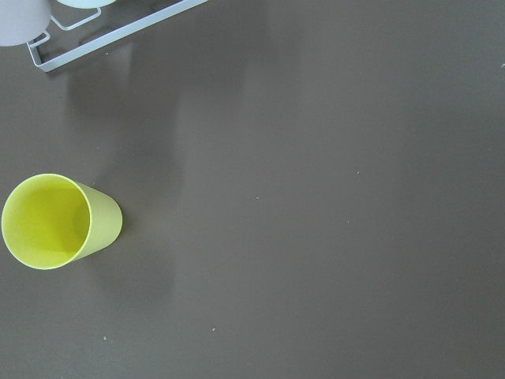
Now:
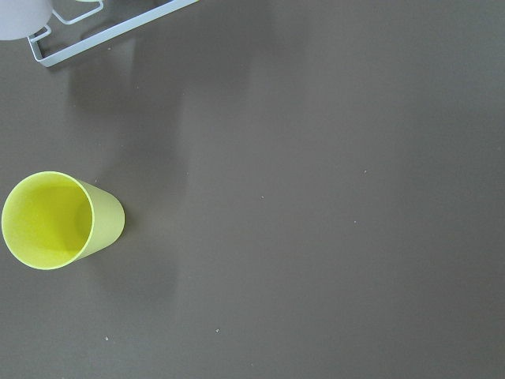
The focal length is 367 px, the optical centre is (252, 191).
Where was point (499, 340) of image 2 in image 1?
[491, 338]
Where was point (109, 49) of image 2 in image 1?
[107, 54]
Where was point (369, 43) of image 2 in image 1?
[361, 47]
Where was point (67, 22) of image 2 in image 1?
[66, 28]
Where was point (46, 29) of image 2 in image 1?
[46, 35]
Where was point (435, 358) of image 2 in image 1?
[428, 355]
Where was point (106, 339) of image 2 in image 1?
[105, 338]
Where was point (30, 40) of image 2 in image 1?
[29, 46]
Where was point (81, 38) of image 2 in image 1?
[80, 43]
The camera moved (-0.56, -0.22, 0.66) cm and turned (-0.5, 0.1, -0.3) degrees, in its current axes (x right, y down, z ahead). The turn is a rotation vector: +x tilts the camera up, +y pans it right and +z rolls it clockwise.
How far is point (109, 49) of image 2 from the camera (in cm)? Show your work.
Match in image 1: (107, 54)
Lens distortion: small
With the camera's turn undone = (107, 54) rotated by (0.5, -0.1, 0.3) degrees = (107, 49)
Parallax in x = 107 - 109 = -2 px, too small to triangulate
Depth ≈ 37.6 cm
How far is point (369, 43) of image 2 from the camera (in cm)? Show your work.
Match in image 1: (361, 47)
Lens distortion: small
With the camera's turn undone = (361, 47) rotated by (0.5, -0.1, 0.3) degrees = (361, 44)
Parallax in x = 361 - 369 = -8 px, too small to triangulate
Depth ≈ 35.8 cm
